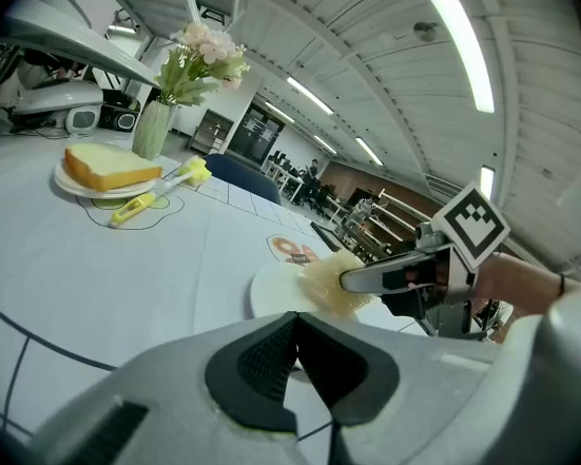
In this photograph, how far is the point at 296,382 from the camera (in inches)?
3.89

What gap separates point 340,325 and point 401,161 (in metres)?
4.900

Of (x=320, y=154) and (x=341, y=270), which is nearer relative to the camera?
(x=341, y=270)

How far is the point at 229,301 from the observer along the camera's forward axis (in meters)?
0.138

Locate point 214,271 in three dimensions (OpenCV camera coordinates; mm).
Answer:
(-81, 41, 158)

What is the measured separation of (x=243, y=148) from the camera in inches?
171.41

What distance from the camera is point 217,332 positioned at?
70 mm

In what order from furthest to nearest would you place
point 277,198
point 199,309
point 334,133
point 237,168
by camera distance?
point 334,133, point 277,198, point 237,168, point 199,309

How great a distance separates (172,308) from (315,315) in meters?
0.108

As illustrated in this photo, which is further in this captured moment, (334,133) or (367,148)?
(334,133)

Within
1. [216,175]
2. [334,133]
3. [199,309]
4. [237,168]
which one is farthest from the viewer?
[334,133]

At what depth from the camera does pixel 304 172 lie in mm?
4328

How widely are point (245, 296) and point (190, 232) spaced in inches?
4.30

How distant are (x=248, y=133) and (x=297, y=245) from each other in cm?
502.2

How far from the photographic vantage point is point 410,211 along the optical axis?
11.555ft

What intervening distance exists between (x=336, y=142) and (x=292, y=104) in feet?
5.800

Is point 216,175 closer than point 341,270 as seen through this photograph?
No

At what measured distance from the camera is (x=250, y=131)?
4.183 meters

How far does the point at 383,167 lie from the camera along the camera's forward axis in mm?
4192

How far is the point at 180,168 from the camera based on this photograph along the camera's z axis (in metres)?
0.288

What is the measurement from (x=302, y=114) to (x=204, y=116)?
278.2 cm

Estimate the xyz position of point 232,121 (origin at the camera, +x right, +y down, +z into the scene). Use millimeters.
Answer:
(-1603, -3029, 3732)

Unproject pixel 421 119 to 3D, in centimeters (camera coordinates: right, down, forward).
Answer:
(220.4, -194.3, 188.7)
